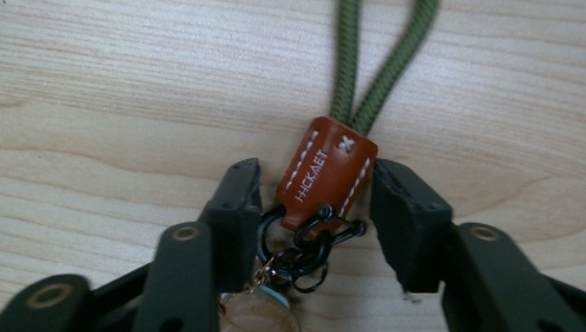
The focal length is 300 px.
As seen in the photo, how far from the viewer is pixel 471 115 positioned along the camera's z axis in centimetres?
10.5

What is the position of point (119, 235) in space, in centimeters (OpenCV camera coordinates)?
(-6.5, 2.6, 11.3)

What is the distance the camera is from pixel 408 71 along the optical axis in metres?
0.103

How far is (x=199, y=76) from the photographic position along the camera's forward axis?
0.340 feet

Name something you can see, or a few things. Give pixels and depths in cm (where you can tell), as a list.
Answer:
- green cord (393, 71)
- table (104, 104): 10.5 cm

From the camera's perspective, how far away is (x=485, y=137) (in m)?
0.106

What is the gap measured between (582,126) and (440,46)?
0.193ft

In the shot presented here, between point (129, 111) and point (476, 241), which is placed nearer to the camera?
point (476, 241)

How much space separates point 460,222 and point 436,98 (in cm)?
4.6

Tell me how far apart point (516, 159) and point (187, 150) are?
0.118 metres

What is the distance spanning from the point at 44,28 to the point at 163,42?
40mm

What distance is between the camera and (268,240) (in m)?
0.112

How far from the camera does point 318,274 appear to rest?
0.114 metres

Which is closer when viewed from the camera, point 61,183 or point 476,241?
point 476,241

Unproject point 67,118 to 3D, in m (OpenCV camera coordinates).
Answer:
(-0.080, -0.017, 0.106)

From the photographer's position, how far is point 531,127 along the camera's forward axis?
0.347 feet

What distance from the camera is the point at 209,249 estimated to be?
2.43 inches

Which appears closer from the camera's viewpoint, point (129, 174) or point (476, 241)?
point (476, 241)
